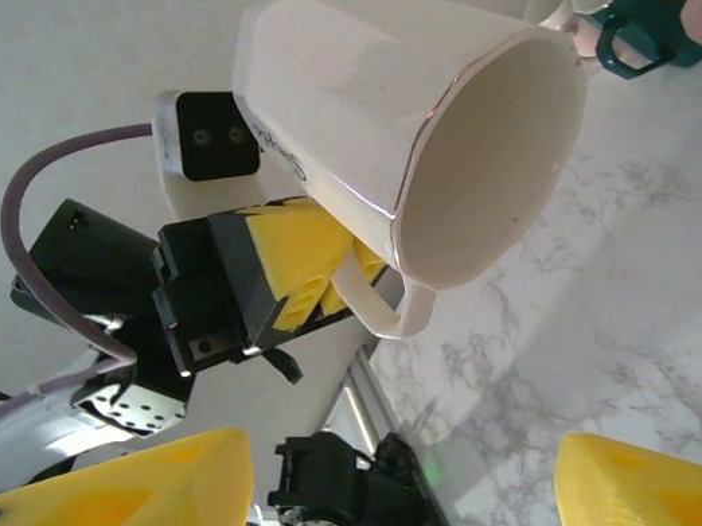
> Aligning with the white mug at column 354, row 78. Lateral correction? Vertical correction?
left: 1.4 centimeters; up: 5.4 centimeters
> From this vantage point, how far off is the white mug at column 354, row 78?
14.7 centimeters
